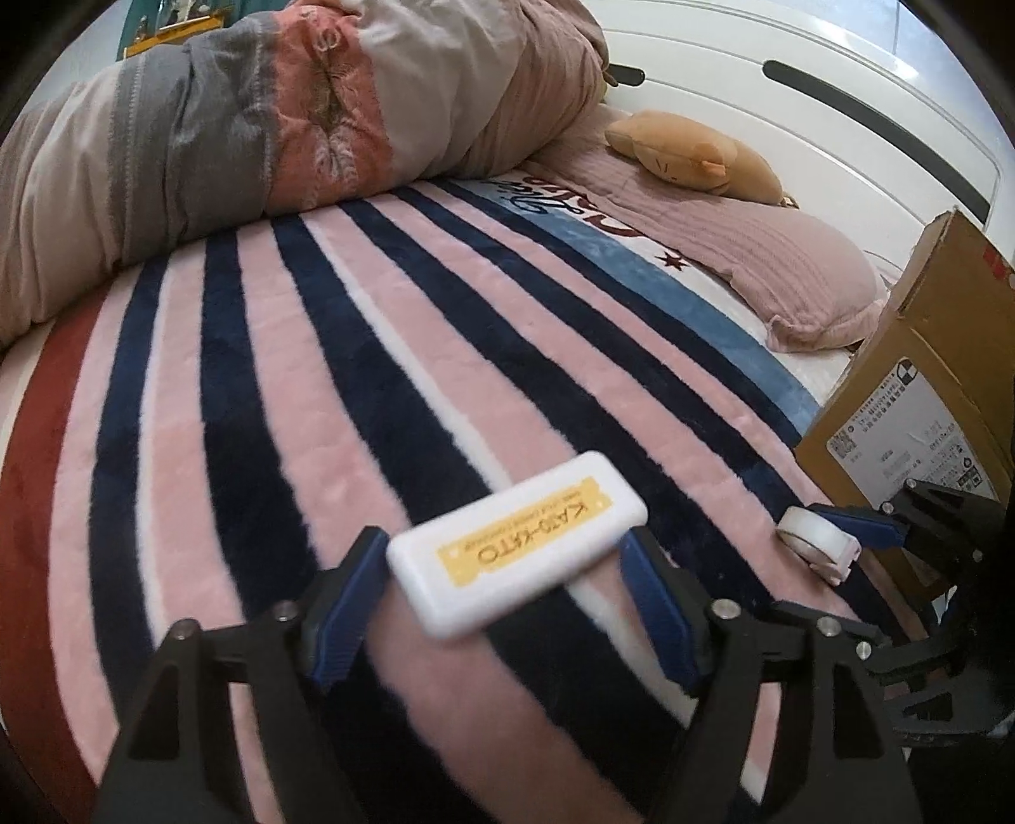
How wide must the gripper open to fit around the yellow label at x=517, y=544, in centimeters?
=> 1.3 centimeters
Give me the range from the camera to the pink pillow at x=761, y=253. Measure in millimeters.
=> 289 millimeters
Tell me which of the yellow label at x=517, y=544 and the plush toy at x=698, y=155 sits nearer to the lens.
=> The yellow label
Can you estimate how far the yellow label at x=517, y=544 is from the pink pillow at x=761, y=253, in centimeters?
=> 36.5 centimeters
